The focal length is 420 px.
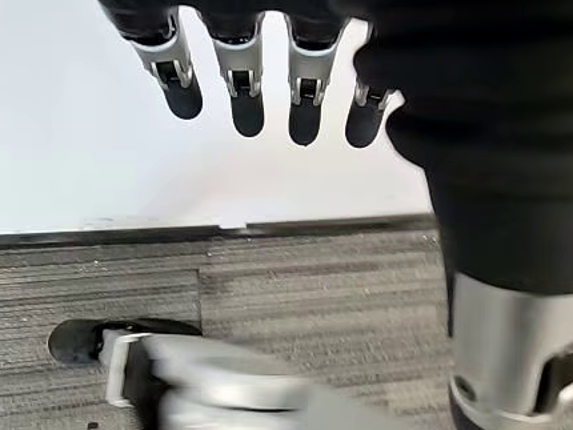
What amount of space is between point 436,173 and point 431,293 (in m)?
0.656

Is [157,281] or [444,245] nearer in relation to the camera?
[444,245]

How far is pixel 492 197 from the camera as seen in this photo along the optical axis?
63 mm

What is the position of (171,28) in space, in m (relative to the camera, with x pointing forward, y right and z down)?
(0.116, -0.031, -0.051)

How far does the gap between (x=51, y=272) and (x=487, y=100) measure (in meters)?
0.659

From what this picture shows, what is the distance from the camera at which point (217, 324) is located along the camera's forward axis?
605mm

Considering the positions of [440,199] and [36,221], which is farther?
[36,221]

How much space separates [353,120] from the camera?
176mm

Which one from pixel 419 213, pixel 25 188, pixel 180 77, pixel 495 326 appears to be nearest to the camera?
pixel 495 326

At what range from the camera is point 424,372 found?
630 mm

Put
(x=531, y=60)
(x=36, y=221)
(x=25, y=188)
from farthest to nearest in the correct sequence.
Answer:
(x=36, y=221)
(x=25, y=188)
(x=531, y=60)

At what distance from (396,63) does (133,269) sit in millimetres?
611

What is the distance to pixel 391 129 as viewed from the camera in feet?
0.237

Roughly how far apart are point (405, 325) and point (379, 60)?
0.639 meters

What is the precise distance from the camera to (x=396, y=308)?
656 millimetres

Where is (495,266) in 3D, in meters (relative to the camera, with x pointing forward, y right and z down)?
(0.070, 0.034, 0.009)

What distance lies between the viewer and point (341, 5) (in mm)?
66

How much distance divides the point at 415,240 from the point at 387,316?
139mm

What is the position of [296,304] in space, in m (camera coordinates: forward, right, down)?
(0.632, 0.015, 0.137)

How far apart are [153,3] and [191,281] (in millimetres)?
568

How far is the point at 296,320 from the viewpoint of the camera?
625mm

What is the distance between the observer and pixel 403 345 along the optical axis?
63.8 cm

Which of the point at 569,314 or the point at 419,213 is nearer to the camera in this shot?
the point at 569,314
